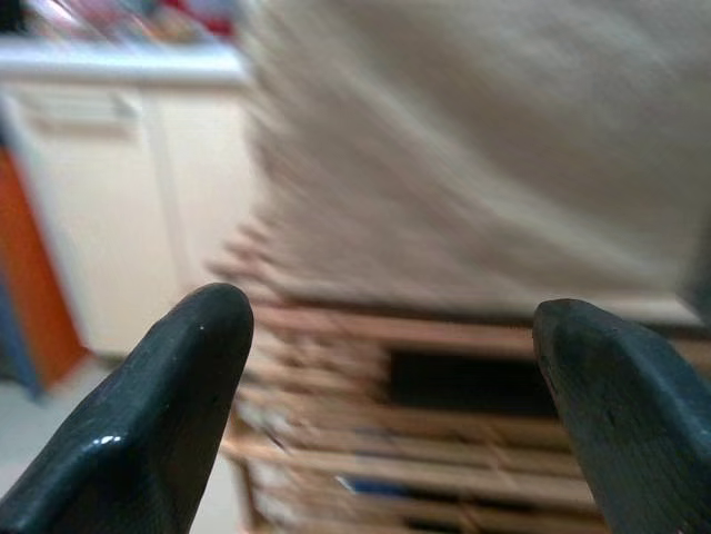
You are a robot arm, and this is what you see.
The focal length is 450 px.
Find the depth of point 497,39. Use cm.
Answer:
27.6 cm
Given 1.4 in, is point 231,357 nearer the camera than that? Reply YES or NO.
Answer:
NO
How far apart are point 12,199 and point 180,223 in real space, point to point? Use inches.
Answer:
13.1 in
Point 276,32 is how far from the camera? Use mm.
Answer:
301 mm
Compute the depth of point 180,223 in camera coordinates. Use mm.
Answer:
921 mm
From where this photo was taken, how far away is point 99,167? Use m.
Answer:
0.890 m
